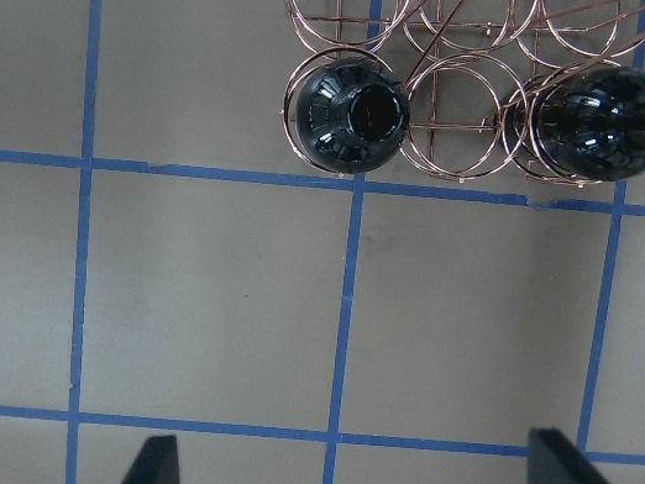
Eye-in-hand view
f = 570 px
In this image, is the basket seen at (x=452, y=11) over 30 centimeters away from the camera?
Yes

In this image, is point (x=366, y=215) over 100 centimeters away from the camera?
No

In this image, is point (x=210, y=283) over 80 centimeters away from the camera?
No

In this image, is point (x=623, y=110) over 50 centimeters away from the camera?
No

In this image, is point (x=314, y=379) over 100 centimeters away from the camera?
No

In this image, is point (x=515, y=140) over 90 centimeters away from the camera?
No

